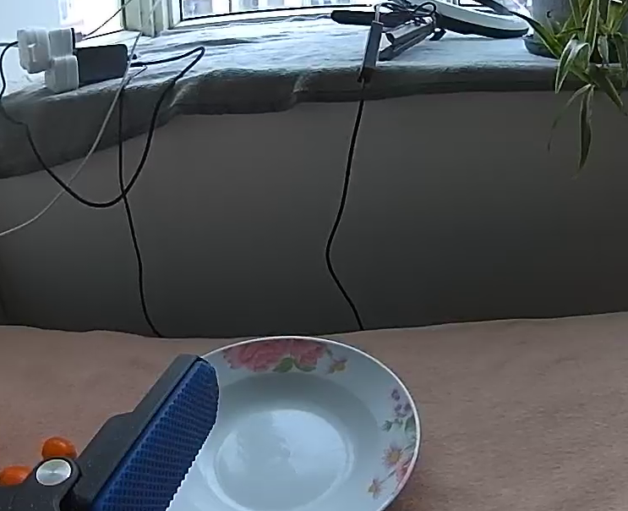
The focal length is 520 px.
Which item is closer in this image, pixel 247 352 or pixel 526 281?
pixel 247 352

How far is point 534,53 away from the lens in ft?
1.689

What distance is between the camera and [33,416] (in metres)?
0.366

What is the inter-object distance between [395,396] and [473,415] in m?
0.060

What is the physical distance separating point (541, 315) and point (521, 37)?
0.424m

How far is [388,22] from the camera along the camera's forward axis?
1.758 feet

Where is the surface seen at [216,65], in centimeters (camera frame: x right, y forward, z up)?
(-10.6, 50.6, 19.0)

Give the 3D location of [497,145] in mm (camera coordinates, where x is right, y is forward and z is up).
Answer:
(180, 485, 110)

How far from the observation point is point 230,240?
554 mm

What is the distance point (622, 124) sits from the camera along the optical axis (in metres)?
0.460

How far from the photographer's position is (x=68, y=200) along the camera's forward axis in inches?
21.91

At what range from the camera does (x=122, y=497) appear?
79 millimetres

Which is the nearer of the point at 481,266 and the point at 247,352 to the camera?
the point at 247,352

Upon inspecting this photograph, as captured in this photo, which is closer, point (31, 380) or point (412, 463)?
point (412, 463)

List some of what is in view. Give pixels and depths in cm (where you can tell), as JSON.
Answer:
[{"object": "potted plant", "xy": [587, 2]}, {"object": "plate", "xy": [340, 365], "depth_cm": 36.2}]

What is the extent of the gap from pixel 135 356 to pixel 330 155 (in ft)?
0.862

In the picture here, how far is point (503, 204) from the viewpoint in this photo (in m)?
0.514

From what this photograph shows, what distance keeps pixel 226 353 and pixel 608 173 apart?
423 mm
